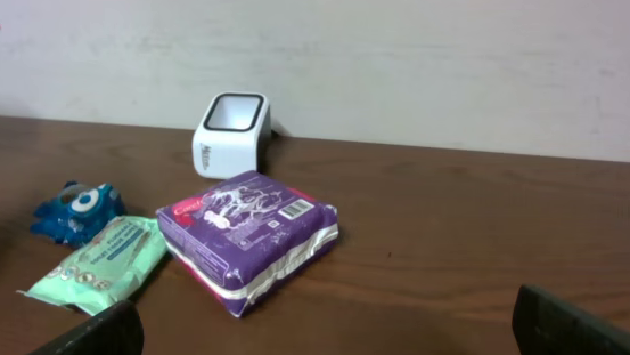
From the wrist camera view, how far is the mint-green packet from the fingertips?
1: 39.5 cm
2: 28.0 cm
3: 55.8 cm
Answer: 2
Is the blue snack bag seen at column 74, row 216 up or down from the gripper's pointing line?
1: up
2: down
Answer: 2
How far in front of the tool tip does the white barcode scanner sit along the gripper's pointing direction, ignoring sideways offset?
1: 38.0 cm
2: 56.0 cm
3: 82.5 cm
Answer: 1
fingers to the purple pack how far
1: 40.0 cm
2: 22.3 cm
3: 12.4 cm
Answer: 2
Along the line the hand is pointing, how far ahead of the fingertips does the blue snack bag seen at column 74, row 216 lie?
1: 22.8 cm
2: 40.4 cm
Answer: 1
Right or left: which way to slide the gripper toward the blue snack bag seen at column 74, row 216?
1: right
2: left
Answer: 2
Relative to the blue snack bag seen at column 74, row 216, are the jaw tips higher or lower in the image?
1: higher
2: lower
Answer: 2
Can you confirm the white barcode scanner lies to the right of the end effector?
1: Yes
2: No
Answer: 2
